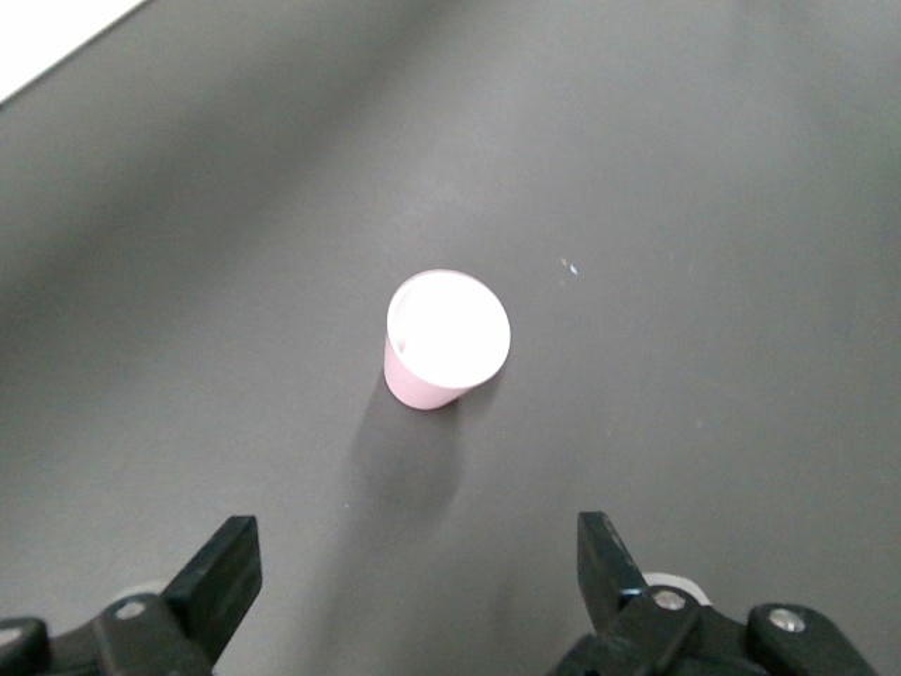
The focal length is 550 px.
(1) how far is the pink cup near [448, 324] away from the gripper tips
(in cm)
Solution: About 21.5 centimeters
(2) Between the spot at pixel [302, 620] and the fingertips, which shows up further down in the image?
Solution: The spot at pixel [302, 620]
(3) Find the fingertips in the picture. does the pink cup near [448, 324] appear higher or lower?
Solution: Higher
